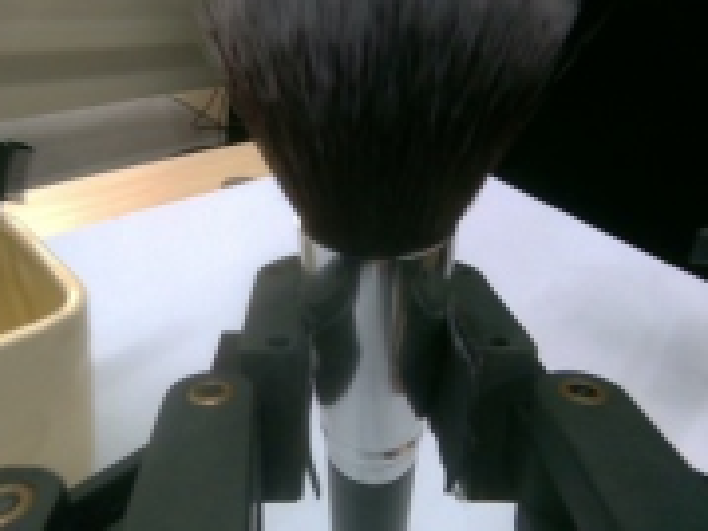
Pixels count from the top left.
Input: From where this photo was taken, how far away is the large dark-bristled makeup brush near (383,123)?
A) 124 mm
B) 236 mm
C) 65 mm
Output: C
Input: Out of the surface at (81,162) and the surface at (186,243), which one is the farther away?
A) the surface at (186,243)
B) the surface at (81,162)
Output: B
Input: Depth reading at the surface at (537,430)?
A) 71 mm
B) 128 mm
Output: A
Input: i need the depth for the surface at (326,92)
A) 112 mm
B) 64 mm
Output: B
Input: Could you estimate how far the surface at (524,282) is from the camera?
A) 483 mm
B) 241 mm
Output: A
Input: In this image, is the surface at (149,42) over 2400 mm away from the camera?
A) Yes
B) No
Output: B
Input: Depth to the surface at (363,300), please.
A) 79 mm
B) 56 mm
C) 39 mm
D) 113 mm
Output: A
